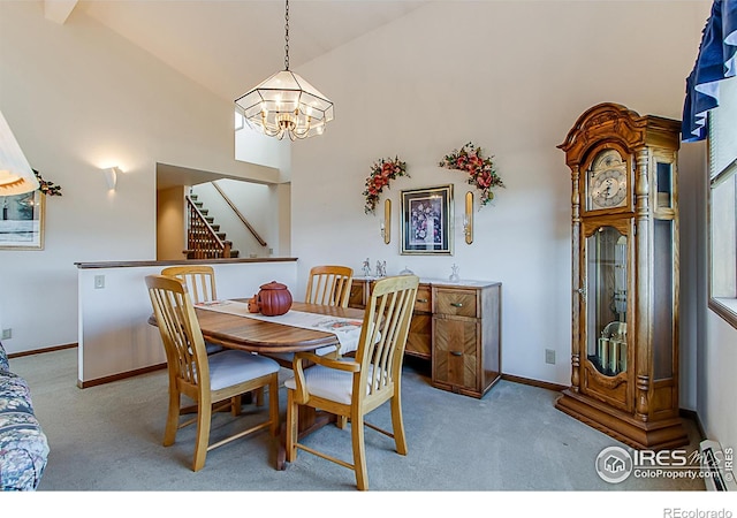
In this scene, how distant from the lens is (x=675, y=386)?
7.54 feet

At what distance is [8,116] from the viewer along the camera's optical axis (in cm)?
405

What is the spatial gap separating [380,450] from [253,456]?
699 mm

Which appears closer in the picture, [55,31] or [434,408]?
[434,408]

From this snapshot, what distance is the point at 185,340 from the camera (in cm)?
199

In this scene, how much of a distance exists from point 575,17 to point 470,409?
10.1 feet

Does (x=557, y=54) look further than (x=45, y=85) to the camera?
No

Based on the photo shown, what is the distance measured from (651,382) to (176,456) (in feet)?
8.97

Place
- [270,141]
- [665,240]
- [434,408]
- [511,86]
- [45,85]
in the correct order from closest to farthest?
[665,240] → [434,408] → [511,86] → [45,85] → [270,141]

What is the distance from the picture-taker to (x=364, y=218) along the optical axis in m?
4.26

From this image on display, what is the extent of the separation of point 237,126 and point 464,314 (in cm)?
617

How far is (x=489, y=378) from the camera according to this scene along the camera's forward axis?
10.1 feet

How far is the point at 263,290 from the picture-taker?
94.7 inches

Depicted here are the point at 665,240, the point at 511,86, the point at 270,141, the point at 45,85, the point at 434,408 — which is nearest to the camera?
the point at 665,240

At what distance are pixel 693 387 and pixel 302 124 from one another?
3.29 metres

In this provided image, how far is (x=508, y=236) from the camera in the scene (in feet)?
10.8

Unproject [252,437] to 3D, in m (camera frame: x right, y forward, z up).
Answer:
(-0.70, 2.29, -1.08)

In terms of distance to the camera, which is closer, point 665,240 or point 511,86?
point 665,240

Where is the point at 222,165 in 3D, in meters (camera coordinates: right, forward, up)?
(-2.30, 5.98, 1.48)

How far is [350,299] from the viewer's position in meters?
3.77

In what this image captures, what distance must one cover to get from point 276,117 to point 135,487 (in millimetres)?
2382

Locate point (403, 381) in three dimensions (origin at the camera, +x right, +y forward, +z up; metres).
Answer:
(0.31, 3.33, -1.08)

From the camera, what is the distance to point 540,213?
311 centimetres
